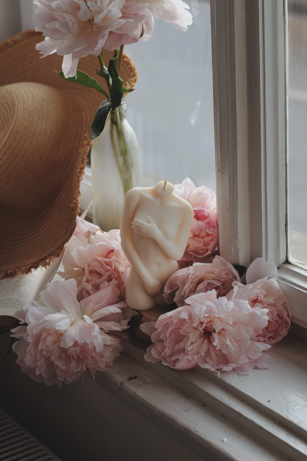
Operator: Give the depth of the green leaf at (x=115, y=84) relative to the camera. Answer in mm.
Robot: roughly 720 mm
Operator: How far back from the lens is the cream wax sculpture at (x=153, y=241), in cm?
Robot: roughly 67.3 cm
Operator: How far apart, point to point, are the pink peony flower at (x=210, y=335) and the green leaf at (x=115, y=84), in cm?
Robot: roughly 30.6 cm
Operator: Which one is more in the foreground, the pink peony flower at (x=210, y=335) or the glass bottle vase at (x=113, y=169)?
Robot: the pink peony flower
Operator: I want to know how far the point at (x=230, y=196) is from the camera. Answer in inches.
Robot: roughly 26.7 in
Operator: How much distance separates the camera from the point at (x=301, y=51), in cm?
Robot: roughly 62.4 cm
